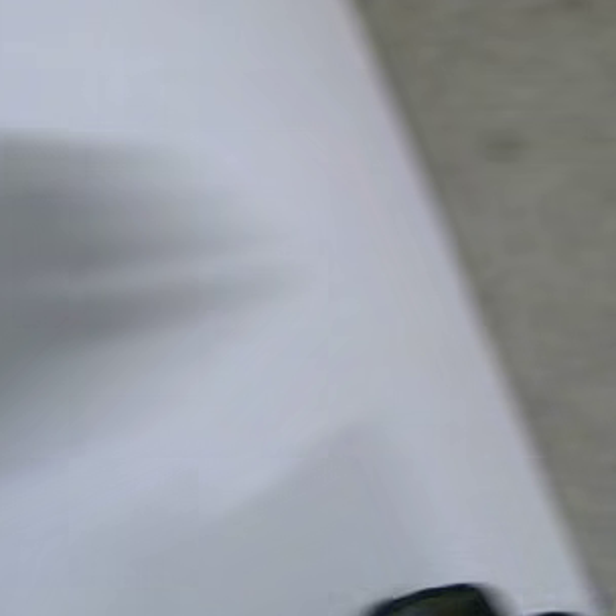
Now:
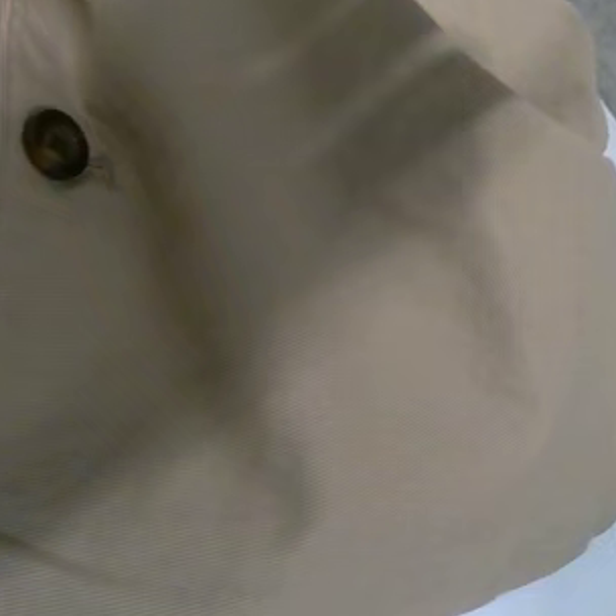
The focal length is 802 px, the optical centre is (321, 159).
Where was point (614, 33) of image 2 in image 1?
[439, 97]
